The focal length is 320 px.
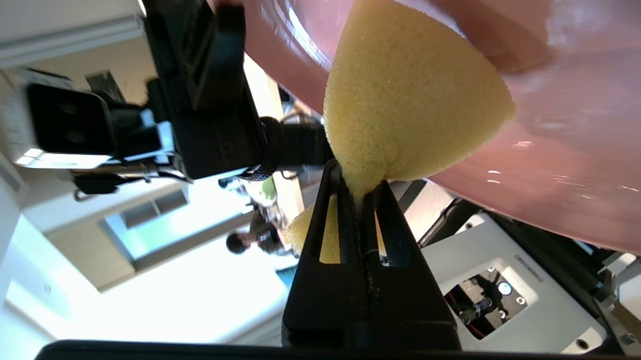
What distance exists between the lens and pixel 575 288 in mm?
414

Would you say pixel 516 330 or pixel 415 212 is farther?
pixel 415 212

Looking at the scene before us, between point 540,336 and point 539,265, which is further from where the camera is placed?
point 539,265

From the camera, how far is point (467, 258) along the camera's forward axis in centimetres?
38.1

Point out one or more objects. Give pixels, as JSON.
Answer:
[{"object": "plate", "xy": [576, 150]}, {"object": "sponge", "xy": [410, 100]}]

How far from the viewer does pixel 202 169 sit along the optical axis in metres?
0.203

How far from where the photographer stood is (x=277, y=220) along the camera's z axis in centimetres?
189.5

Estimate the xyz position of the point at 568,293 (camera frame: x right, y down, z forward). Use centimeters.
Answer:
(31.3, 14.6, 40.0)

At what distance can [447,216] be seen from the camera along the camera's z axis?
1.650ft

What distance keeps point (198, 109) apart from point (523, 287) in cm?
41.9

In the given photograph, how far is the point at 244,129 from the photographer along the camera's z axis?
21.3 centimetres

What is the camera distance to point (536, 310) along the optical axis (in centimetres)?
35.6

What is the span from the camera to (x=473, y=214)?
48.1 centimetres

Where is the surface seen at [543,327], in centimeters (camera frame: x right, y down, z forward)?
(23.9, 16.1, 34.1)

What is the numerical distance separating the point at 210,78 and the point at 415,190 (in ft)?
1.509

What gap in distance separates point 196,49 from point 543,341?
0.410 meters

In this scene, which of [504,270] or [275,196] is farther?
[275,196]

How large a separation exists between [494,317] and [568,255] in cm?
16.4
